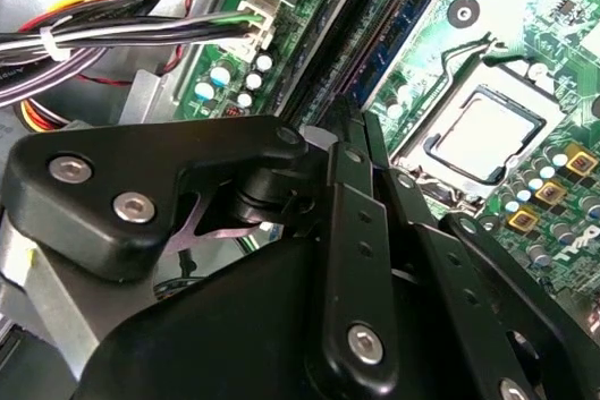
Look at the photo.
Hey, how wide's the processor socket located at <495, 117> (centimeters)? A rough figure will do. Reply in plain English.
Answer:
The width of the processor socket located at <495, 117> is 6 cm.
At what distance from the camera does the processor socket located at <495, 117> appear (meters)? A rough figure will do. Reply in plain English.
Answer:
From where the picture was taken, the processor socket located at <495, 117> is about 0.18 m away.
